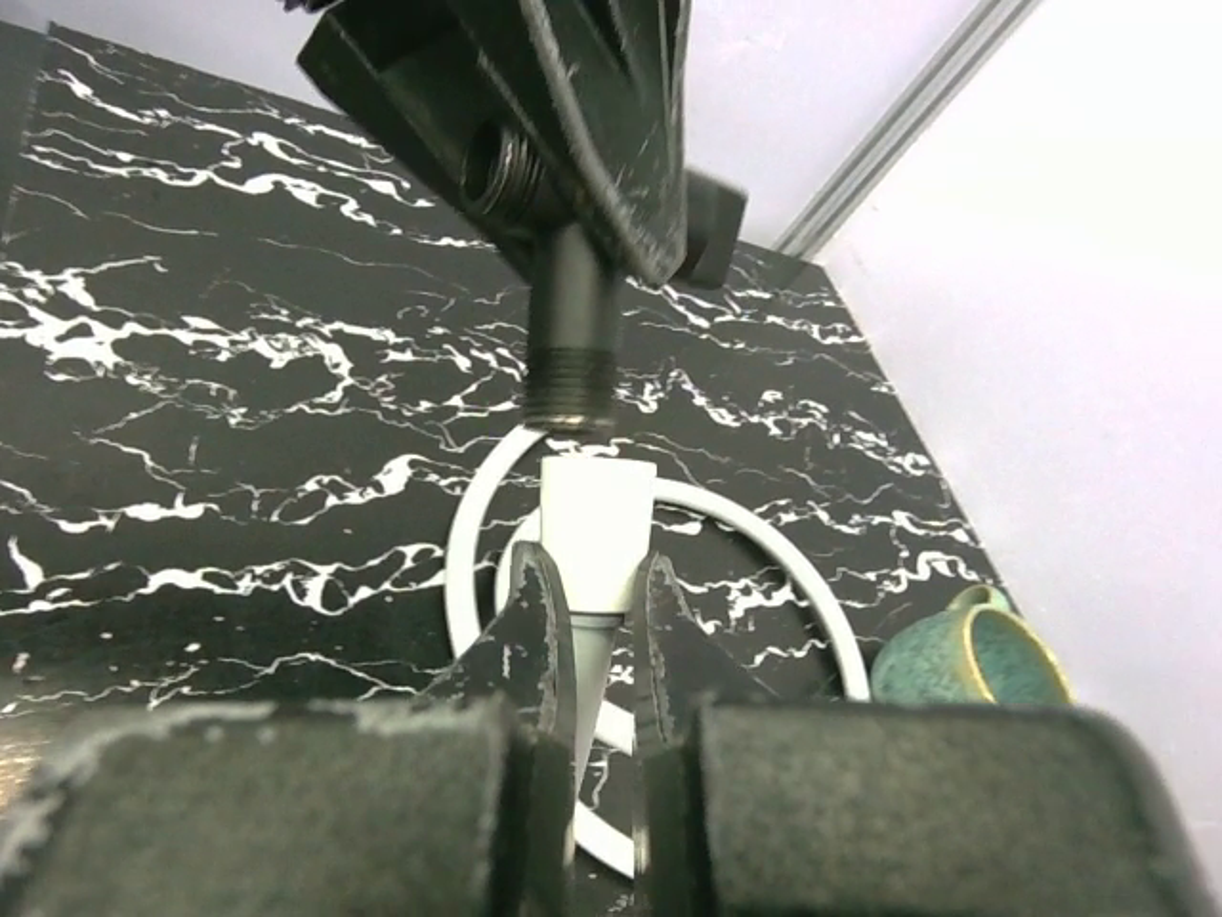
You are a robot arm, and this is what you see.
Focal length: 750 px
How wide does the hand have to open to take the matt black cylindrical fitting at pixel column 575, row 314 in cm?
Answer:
Around 1.8 cm
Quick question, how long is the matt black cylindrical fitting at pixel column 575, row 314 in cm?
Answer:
Around 4.1 cm
